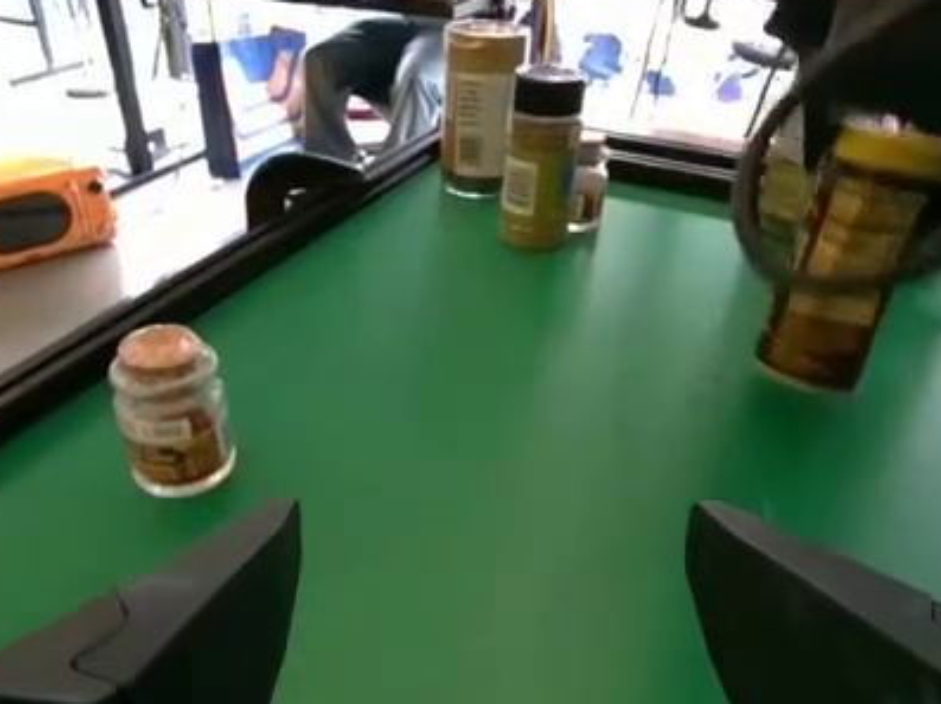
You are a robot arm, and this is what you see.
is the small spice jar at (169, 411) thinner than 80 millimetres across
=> yes
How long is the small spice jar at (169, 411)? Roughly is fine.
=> 67 millimetres end to end.
